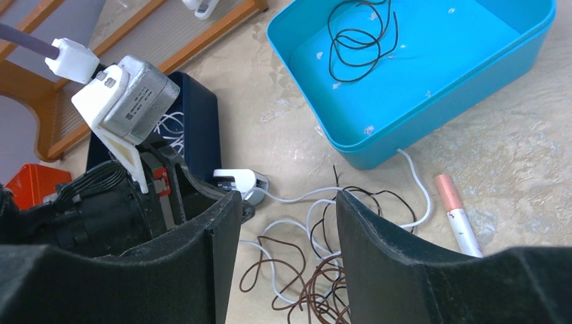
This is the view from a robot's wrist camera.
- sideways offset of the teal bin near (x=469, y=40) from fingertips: 167 mm right
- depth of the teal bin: 269 mm
